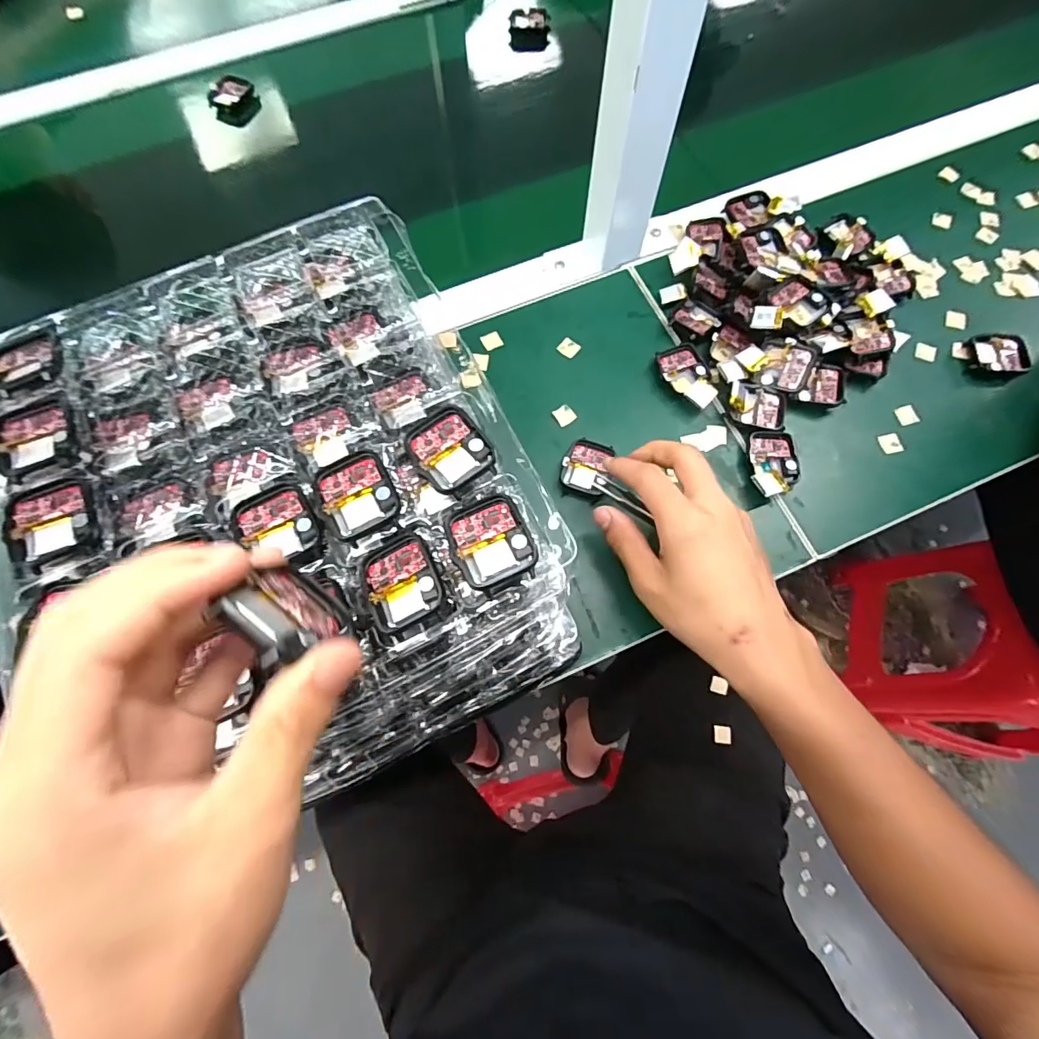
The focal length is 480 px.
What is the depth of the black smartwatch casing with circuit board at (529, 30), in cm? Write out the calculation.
Edges: (529, 8), (529, 53)
True span ≈ 5.3 cm
Span in pixels = 53 - 8 = 45 px
Distance = focal length × true span / span in pixels = 480 × 5.3 / 45 = 56.5 cm
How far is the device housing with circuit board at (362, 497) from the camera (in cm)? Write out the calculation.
Edges: (341, 461), (376, 529)
True span ≈ 3.9 cm
Span in pixels = √((376 - 341)² + (529 - 461)²) = 76 px
Distance = focal length × true span / span in pixels = 480 × 3.9 / 76 = 24.6 cm
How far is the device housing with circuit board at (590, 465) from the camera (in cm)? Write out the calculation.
Edges: (594, 442), (575, 492)
True span ≈ 4.1 cm
Span in pixels = √((594 - 575)² + (492 - 442)²) = 53 px
Distance = focal length × true span / span in pixels = 480 × 4.1 / 53 = 37.1 cm
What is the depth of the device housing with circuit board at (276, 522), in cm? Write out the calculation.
Edges: (240, 541), (310, 508)
True span ≈ 4.0 cm
Span in pixels = √((310 - 240)² + (541 - 508)²) = 77 px
Distance = focal length × true span / span in pixels = 480 × 4.0 / 77 = 24.9 cm
